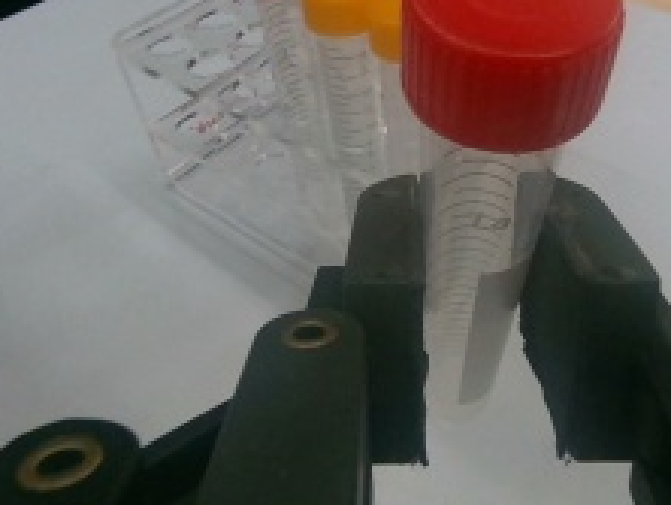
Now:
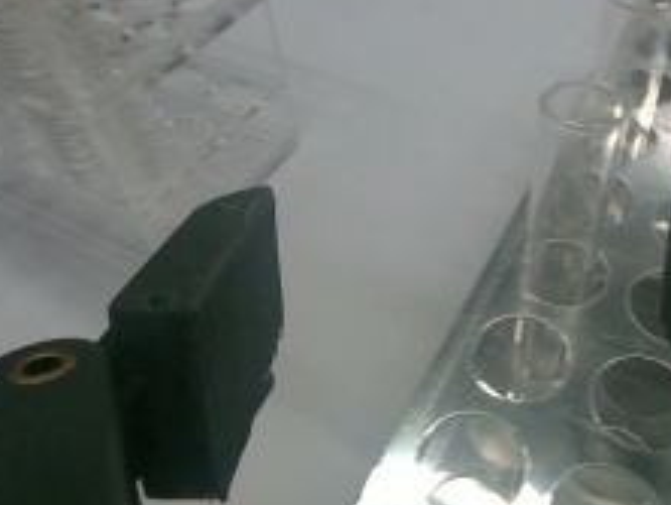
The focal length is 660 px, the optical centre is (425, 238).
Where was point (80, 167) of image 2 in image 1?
hidden
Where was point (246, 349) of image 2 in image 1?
on the gripper
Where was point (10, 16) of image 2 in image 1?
[359, 100]
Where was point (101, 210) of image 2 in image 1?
hidden
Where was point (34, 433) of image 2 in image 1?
on the gripper
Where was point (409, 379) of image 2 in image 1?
out of view
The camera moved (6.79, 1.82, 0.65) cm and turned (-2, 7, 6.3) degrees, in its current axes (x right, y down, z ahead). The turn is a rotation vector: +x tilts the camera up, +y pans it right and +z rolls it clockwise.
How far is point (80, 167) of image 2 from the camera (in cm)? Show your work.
Same point in image 1: hidden, so can't triangulate
Depth by eye ≈ 22.6 cm
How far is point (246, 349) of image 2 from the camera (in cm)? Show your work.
Same point in image 1: it moves with the camera, so can't triangulate
Depth by eye ≈ 8.5 cm
